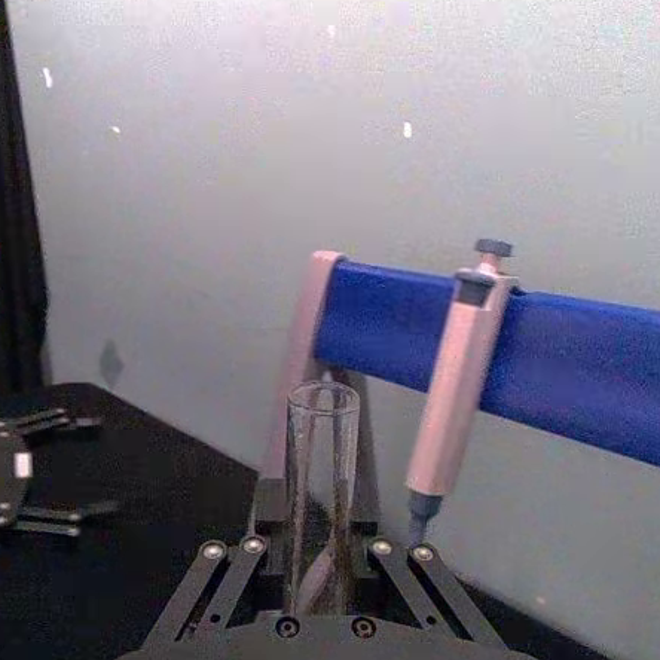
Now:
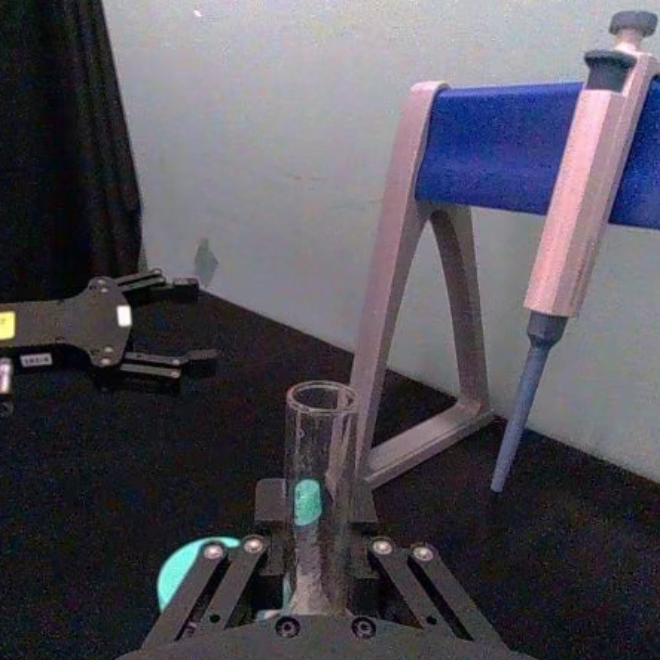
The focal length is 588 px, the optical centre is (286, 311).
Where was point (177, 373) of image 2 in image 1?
[75, 530]
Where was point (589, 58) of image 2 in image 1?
[459, 278]
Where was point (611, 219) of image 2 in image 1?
[480, 408]
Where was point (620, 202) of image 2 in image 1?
[487, 393]
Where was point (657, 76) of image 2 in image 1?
[514, 290]
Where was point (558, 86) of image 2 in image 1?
[436, 279]
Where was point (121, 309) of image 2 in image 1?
[19, 457]
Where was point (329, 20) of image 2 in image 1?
[242, 159]
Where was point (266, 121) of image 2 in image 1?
[179, 239]
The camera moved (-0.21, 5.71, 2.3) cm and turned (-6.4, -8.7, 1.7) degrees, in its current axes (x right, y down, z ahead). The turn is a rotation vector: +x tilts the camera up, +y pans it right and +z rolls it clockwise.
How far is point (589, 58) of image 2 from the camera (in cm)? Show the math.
Same point in image 1: (459, 278)
Lens distortion: small
With the camera's turn undone = (459, 278) rotated by (6.4, 8.7, -1.7) degrees = (562, 200)
Shift in y = 200 - 58 = 142 px
Pixels from centre = 200 - 311 = -111 px
Depth = (focal length · move down - pixels from centre · move ahead) / shift = (588 · 5.71 - (-111) · 2.3) / 142 = (3357.48 - (-255.3)) / 142 = 3612.78 / 142 = 25.4 cm
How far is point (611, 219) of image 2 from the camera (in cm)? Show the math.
Same point in image 1: (480, 408)
Lens distortion: small
With the camera's turn undone = (480, 408) rotated by (6.4, 8.7, -1.7) degrees = (584, 338)
Shift in y = 338 - 219 = 119 px
Pixels from centre = 338 - 311 = 27 px
Depth = (focal length · move down - pixels from centre · move ahead) / shift = (588 · 5.71 - 27 · 2.3) / 119 = (3357.48 - 62.1) / 119 = 3295.38 / 119 = 27.7 cm
